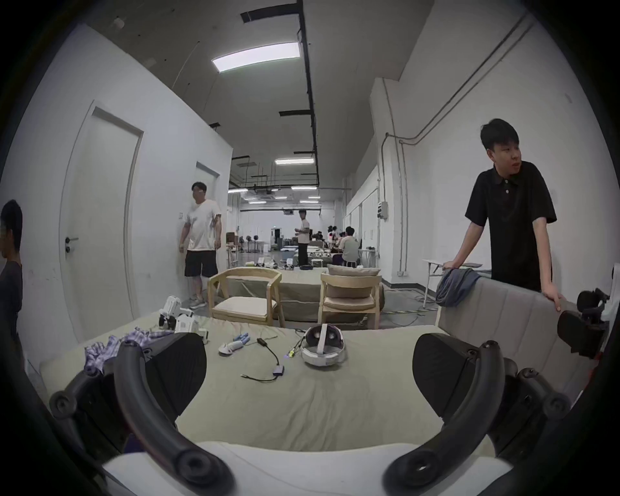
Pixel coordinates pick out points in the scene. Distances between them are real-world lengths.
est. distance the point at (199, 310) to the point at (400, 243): 378.8 centimeters
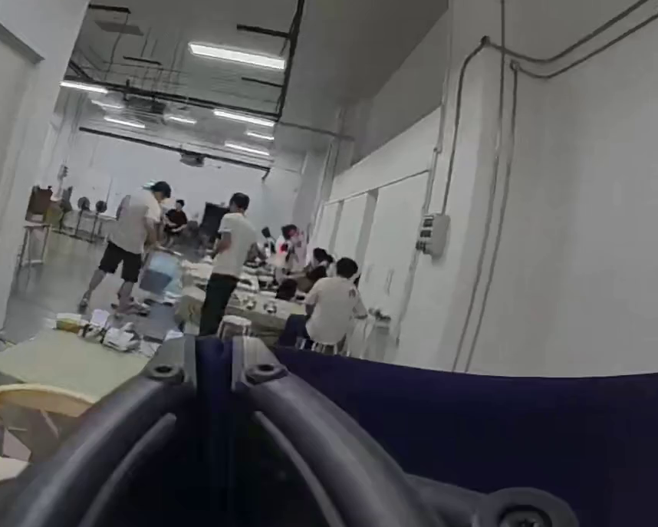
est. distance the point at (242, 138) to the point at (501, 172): 481.3 centimeters
